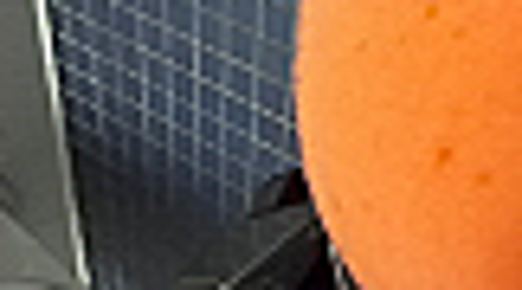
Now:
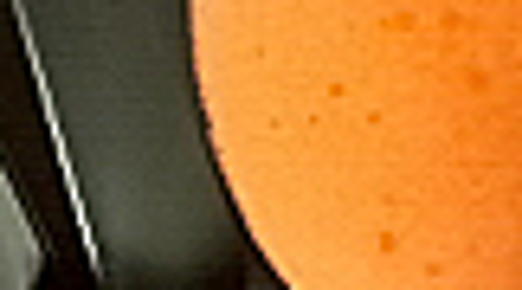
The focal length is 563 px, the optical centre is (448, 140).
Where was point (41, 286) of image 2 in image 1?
out of view
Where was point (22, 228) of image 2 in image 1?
out of view
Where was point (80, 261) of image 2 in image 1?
out of view
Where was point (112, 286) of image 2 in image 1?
out of view
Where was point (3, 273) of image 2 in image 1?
out of view
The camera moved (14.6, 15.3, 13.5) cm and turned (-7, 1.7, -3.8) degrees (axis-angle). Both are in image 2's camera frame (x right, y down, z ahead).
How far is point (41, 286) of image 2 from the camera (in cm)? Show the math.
Same point in image 1: out of view, so can't triangulate
Estimated depth: about 32.8 cm
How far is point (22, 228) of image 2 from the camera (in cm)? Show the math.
Same point in image 1: out of view, so can't triangulate
Estimated depth: about 32.8 cm
